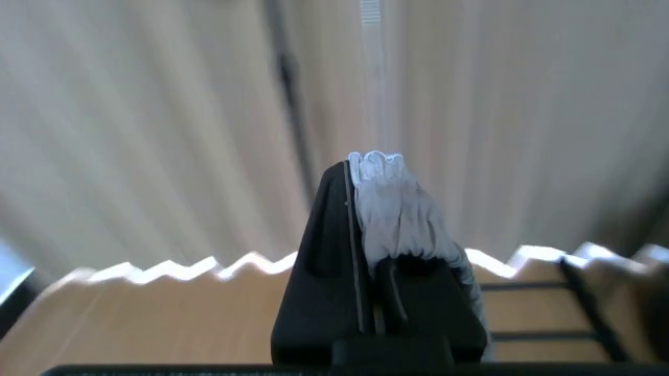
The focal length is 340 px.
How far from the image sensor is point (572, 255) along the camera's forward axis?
1.147 metres

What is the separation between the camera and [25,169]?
106.1cm

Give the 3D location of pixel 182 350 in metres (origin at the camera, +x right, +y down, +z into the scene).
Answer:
(-0.492, 0.547, 1.139)

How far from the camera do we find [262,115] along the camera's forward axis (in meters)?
0.863

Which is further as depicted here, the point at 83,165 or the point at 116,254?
the point at 116,254

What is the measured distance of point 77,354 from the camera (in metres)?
1.184

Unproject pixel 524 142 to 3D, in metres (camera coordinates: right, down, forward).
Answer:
(0.492, -0.111, 0.872)

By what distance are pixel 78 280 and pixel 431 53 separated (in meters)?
1.594

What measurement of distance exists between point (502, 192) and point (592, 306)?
445 millimetres

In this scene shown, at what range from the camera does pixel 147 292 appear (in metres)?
1.335

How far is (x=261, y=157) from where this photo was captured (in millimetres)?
959

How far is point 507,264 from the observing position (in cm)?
117.0

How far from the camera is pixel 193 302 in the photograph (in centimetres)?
127.3

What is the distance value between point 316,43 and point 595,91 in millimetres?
664

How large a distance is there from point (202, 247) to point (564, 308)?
1213 mm

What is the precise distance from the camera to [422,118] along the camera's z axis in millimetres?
871

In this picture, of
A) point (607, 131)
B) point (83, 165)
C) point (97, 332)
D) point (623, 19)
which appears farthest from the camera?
point (97, 332)

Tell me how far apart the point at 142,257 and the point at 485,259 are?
1.279m

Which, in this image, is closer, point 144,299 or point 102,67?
point 102,67

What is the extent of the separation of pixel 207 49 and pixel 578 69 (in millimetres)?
833

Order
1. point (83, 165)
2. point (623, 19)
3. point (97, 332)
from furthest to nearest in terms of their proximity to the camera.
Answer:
1. point (97, 332)
2. point (83, 165)
3. point (623, 19)

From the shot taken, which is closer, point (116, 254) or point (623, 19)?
point (623, 19)

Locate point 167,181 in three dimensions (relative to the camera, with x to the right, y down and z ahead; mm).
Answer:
(-495, -15, 1049)
